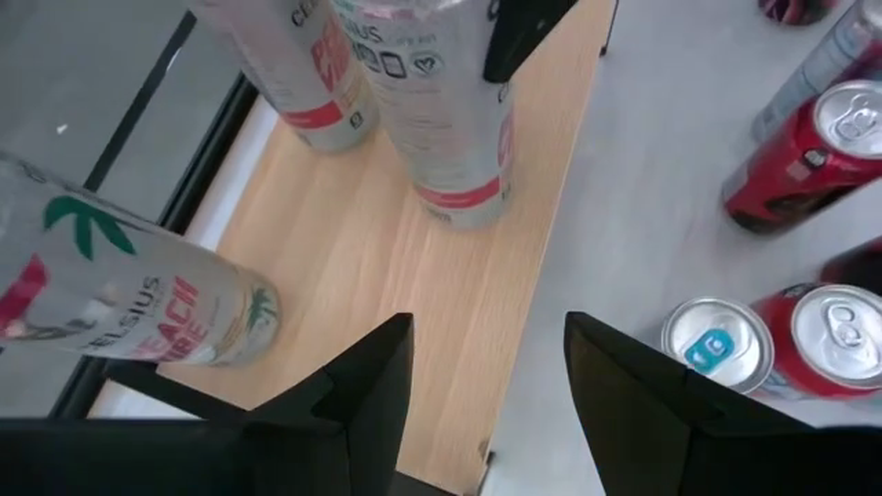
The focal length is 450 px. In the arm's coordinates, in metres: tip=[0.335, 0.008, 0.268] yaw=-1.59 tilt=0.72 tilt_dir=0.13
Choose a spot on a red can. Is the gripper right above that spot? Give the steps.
Red can: at (816, 160)
Spot straight below the gripper: (498, 377)
Offset right in the picture: about 0.203 m
Offset up in the picture: about 0.130 m
Picture right, in the arm's axes = (cos(yaw), sin(yaw)) = (cos(-1.59), sin(-1.59)) = (-0.019, -1.000)
Picture up, in the arm's axes = (-sin(yaw), cos(yaw)) = (1.000, -0.019)
Move = offset right * picture right + offset up * picture up = 0.203 * (-0.019, -1.000) + 0.130 * (1.000, -0.019) = (0.126, -0.205) m
Goal = tip + move = (0.335, 0.008) + (0.126, -0.205) = (0.461, -0.197) m
Length of the move = sqrt(0.126^2 + (-0.205)^2) = 0.241 m
Lined up (within 0.02 m)? 0.241 >= 0.02, so no
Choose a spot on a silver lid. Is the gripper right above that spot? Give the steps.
Silver lid: at (714, 332)
Spot straight below the gripper: (498, 377)
Offset right in the picture: about 0.113 m
Offset up in the picture: about 0.021 m
Picture right, in the arm's axes = (cos(yaw), sin(yaw)) = (cos(-1.59), sin(-1.59)) = (-0.019, -1.000)
Picture up, in the arm's axes = (-sin(yaw), cos(yaw)) = (1.000, -0.019)
Move = offset right * picture right + offset up * picture up = 0.113 * (-0.019, -1.000) + 0.021 * (1.000, -0.019) = (0.019, -0.113) m
Goal = tip + move = (0.335, 0.008) + (0.019, -0.113) = (0.354, -0.105) m
Length of the move = sqrt(0.019^2 + (-0.113)^2) = 0.115 m
Lined up (within 0.02 m)? 0.115 >= 0.02, so no
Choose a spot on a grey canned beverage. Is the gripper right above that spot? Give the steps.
Grey canned beverage: at (844, 59)
Spot straight below the gripper: (498, 377)
Offset right in the picture: about 0.240 m
Offset up in the picture: about 0.206 m
Picture right, in the arm's axes = (cos(yaw), sin(yaw)) = (cos(-1.59), sin(-1.59)) = (-0.019, -1.000)
Picture up, in the arm's axes = (-sin(yaw), cos(yaw)) = (1.000, -0.019)
Move = offset right * picture right + offset up * picture up = 0.240 * (-0.019, -1.000) + 0.206 * (1.000, -0.019) = (0.201, -0.244) m
Goal = tip + move = (0.335, 0.008) + (0.201, -0.244) = (0.536, -0.236) m
Length of the move = sqrt(0.201^2 + (-0.244)^2) = 0.316 m
Lined up (within 0.02 m)? 0.316 >= 0.02, so no
